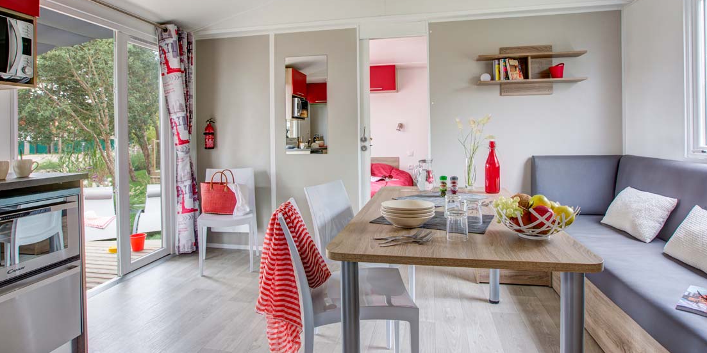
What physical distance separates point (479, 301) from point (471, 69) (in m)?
1.99

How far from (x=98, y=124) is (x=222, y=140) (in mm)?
1208

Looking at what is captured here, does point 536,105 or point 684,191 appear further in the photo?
point 536,105

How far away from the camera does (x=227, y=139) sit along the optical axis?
406cm

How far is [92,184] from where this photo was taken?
303 centimetres

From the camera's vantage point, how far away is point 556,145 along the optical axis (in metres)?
3.46

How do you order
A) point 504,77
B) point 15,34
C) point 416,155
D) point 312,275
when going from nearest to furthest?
1. point 312,275
2. point 15,34
3. point 504,77
4. point 416,155

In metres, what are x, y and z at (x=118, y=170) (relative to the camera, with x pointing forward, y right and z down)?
(3.18, -1.90, -0.05)

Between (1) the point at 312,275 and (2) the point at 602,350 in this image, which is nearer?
(1) the point at 312,275

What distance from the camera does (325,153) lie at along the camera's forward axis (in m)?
3.87

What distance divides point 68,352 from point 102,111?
1.83 meters

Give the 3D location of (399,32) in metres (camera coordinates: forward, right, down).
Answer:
(3.63, 0.42, -1.32)

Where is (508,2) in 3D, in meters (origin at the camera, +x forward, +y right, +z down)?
(3.39, 1.32, -1.49)

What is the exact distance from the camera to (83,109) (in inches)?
115

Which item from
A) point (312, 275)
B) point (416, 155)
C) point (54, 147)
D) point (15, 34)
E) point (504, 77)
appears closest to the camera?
point (312, 275)

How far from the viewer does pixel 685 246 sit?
1975 mm

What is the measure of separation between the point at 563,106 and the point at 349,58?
1945 millimetres

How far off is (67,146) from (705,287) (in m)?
3.72

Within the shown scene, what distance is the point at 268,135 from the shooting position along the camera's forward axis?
397 cm

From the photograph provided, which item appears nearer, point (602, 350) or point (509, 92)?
point (602, 350)

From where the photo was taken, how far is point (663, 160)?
266cm

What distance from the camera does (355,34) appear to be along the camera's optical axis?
3723mm

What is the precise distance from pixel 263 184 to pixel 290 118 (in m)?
0.72
